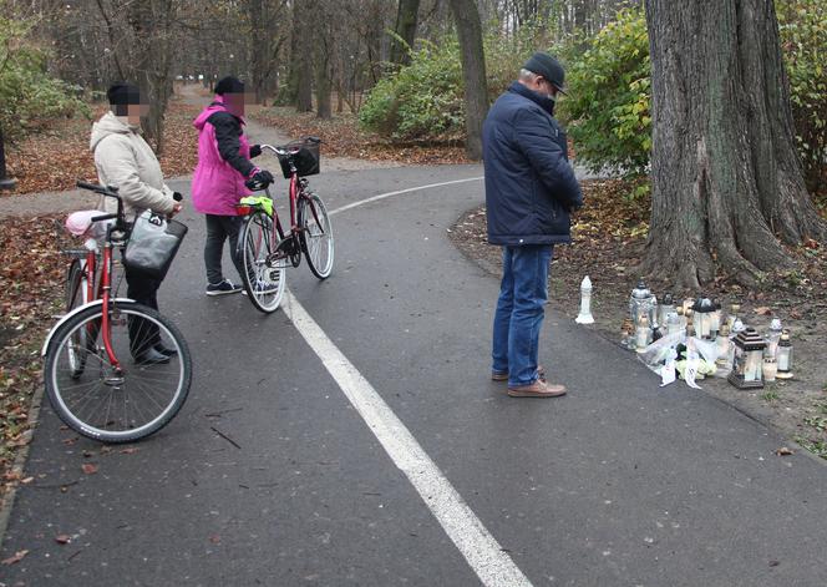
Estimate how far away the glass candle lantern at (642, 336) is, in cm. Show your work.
Endpoints: (642, 316), (641, 352)
Physical size ≈ 25.8 cm
Apparent size = √((642 − 641)² + (352 − 316)²) = 36 px
Focal length ≈ 870 px
Distance from the camera = focal length × physical size / apparent size = 870 × 25.8 / 36 = 623.5 cm
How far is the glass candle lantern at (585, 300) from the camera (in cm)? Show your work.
Endpoints: (585, 275), (587, 325)
Physical size ≈ 40.3 cm
Apparent size = √((587 − 585)² + (325 − 275)²) = 50 px
Distance from the camera = focal length × physical size / apparent size = 870 × 40.3 / 50 = 701.2 cm
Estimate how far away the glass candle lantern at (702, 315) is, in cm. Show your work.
Endpoints: (703, 297), (703, 338)
Physical size ≈ 28.9 cm
Apparent size = 338 − 297 = 41 px
Distance from the camera = focal length × physical size / apparent size = 870 × 28.9 / 41 = 613.2 cm
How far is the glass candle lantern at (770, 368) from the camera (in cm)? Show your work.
Endpoints: (769, 356), (770, 382)
Physical size ≈ 16.8 cm
Apparent size = √((770 − 769)² + (382 − 356)²) = 26 px
Distance from the camera = focal length × physical size / apparent size = 870 × 16.8 / 26 = 562.2 cm
